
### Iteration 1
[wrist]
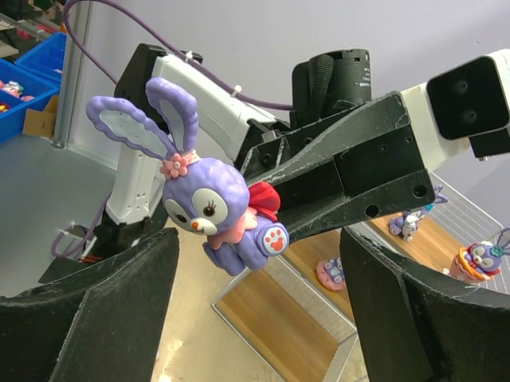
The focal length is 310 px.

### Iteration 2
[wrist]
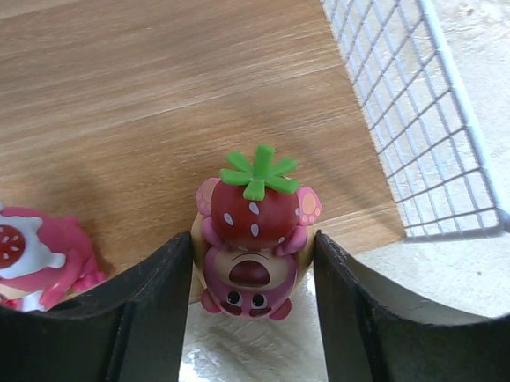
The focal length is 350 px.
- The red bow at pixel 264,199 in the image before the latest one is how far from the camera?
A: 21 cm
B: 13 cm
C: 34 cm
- B
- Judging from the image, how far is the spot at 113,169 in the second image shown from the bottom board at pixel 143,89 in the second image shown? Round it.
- 4 cm
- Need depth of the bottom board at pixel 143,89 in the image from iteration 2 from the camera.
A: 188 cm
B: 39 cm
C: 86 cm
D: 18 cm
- D
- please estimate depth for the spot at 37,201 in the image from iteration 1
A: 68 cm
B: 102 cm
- A
